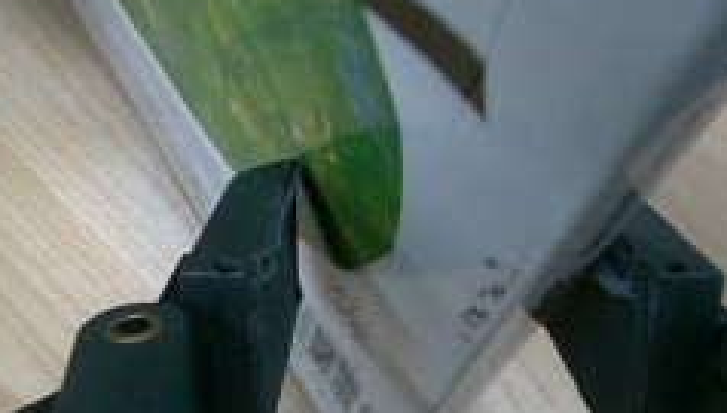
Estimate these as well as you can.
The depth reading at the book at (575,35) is 5.1 cm.
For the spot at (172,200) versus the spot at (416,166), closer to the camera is the spot at (416,166).
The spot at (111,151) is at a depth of 17.2 cm.
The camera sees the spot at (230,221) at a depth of 8.1 cm.
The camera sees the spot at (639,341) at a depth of 7.2 cm.
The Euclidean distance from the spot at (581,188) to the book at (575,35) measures 1.3 cm.
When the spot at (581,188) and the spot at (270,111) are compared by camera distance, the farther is the spot at (270,111).
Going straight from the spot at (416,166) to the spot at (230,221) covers 2.4 cm.
